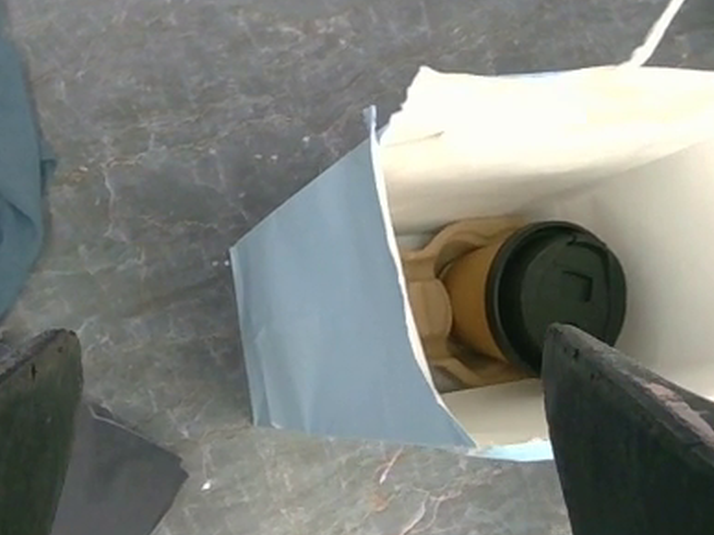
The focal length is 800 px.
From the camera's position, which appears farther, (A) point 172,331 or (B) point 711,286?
(A) point 172,331

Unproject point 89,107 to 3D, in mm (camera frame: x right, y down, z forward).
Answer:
(-163, -97, 475)

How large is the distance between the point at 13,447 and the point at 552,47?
0.58m

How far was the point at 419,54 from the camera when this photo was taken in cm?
57.1

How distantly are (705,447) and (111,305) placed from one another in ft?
1.35

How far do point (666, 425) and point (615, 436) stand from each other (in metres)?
0.02

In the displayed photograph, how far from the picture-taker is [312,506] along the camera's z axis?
482mm

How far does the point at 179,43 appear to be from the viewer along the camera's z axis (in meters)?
0.51

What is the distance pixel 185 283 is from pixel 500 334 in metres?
0.19

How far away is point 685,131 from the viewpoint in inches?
14.68

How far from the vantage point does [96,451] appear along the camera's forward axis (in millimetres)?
418

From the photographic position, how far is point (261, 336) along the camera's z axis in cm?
42.7

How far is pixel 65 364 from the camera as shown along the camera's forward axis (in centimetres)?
13.7

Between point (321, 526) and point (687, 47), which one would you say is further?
point (687, 47)

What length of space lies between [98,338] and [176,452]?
0.08 m

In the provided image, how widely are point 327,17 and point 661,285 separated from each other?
28.1cm

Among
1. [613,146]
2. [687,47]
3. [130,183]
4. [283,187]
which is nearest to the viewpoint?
[613,146]

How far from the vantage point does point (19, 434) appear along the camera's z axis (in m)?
0.12

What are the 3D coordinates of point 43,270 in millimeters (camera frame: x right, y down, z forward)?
(-180, 2, 449)

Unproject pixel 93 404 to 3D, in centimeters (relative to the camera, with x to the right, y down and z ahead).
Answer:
(-14.8, 7.7, 44.2)

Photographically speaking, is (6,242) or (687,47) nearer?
(6,242)

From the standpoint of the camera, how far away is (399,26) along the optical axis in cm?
56.9

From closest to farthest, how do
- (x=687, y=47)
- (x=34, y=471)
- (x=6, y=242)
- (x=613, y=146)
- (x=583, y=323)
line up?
(x=34, y=471)
(x=613, y=146)
(x=6, y=242)
(x=583, y=323)
(x=687, y=47)
